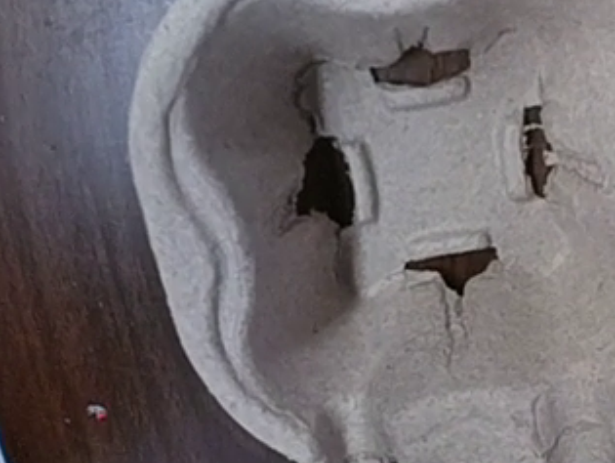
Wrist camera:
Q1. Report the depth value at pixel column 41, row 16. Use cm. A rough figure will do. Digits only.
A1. 16

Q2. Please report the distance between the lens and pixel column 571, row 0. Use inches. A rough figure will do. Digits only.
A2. 4

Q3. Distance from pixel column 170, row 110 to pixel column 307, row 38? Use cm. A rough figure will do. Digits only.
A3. 3

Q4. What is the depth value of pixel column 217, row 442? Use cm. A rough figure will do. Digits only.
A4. 19

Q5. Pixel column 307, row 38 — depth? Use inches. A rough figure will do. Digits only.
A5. 5

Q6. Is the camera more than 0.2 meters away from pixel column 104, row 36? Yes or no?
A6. No

